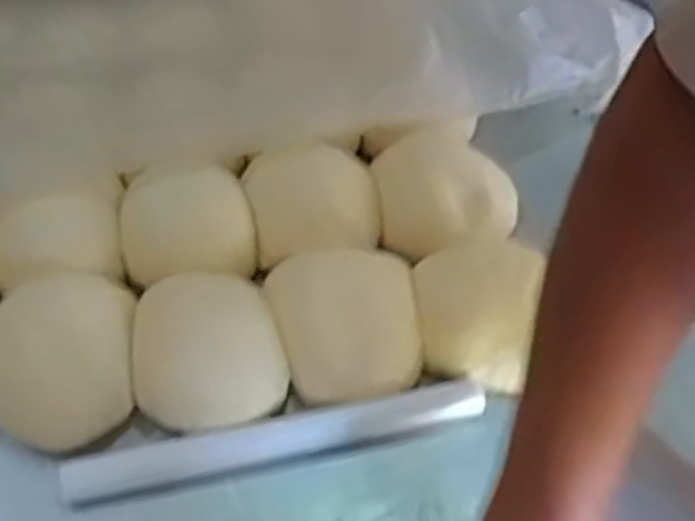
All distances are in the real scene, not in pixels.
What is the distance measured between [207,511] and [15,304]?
0.179 meters

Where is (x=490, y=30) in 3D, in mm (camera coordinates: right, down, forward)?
(115, -185, 687)

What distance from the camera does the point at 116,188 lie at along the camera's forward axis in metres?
0.606

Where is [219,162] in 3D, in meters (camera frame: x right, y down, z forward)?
(-0.090, -0.070, 0.602)

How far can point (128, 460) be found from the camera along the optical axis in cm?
49.1

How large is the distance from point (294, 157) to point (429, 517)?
0.272m

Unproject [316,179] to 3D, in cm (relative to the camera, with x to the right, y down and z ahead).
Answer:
(-2.3, -5.9, 62.6)

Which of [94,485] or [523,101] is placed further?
[523,101]

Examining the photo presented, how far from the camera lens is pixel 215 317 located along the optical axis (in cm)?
53.7

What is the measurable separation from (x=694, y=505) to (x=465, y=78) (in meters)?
0.331

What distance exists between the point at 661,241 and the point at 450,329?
0.565 ft

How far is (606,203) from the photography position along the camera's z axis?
400 millimetres

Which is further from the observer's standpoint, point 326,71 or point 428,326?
point 326,71

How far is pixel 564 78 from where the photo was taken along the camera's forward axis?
2.261ft

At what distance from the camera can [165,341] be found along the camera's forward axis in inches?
20.62

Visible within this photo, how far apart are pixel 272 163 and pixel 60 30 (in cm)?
23.3

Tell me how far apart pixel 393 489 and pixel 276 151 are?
10.03 inches

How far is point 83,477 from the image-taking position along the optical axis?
1.594ft

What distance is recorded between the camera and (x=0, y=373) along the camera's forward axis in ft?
1.701

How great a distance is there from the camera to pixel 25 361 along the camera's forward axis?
52.1 cm

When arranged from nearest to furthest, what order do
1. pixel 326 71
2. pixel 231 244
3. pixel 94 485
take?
1. pixel 94 485
2. pixel 231 244
3. pixel 326 71

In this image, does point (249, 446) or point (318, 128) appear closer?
point (249, 446)

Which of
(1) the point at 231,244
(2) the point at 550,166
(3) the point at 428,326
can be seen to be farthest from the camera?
(2) the point at 550,166
